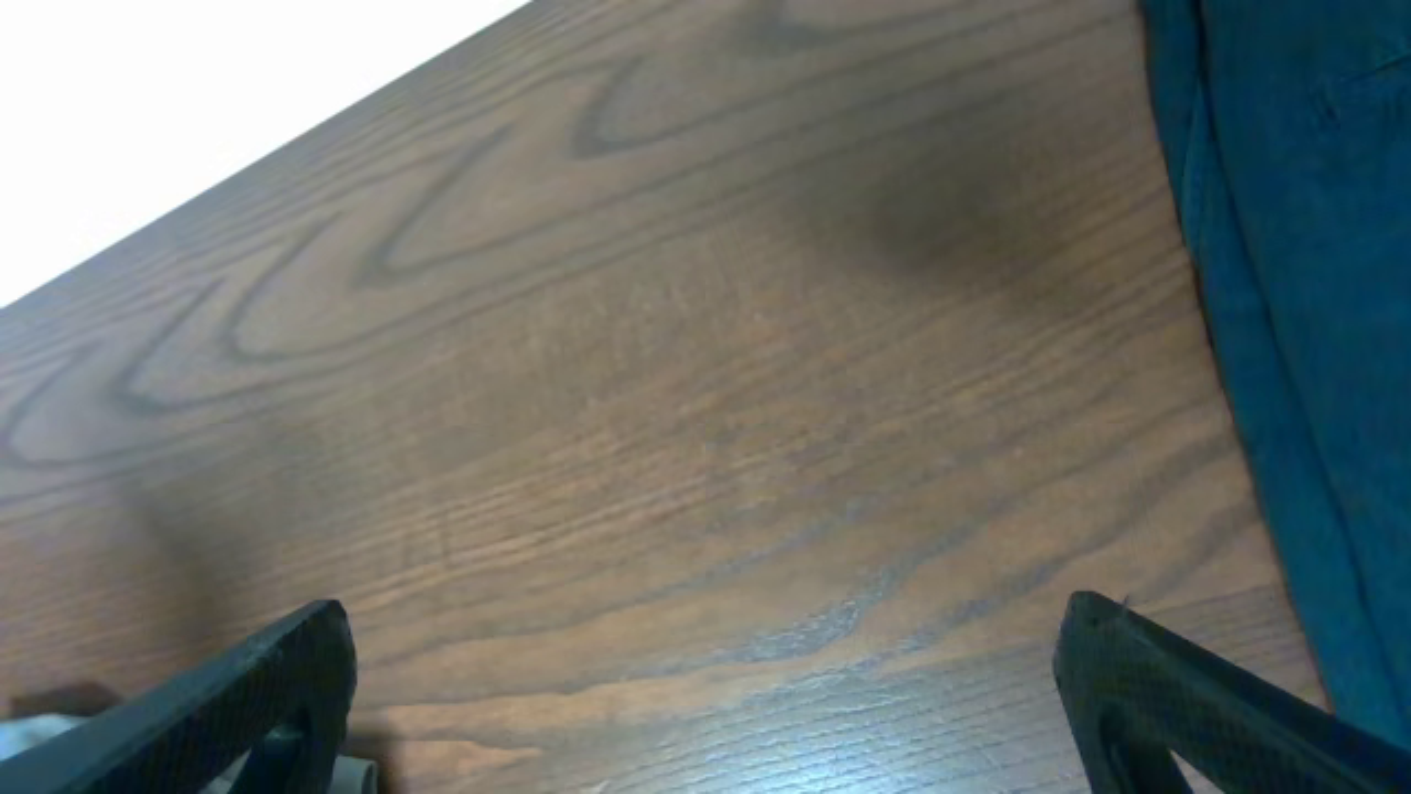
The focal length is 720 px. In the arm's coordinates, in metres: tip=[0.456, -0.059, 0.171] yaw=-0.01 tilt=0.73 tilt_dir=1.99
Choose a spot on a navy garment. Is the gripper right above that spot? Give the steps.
Navy garment: pixel (1282, 76)
Spot straight below the gripper: (874, 592)
Gap right in the picture ≈ 0.141 m
Gap up in the picture ≈ 0.166 m
Picture right, in the arm's axes = (cos(yaw), sin(yaw)) = (cos(-0.01), sin(-0.01)) = (1.000, -0.010)
Picture up, in the arm's axes = (-sin(yaw), cos(yaw)) = (0.010, 1.000)
Move = gap right * picture right + gap up * picture up = 0.141 * (1.000, -0.010) + 0.166 * (0.010, 1.000) = (0.143, 0.165) m
New position = tip + move = (0.456, -0.059) + (0.143, 0.165) = (0.599, 0.106) m
Distance to move = sqrt(0.143^2 + 0.165^2) = 0.218 m
Lined up (within 0.02 m)? 0.218 >= 0.02, so no
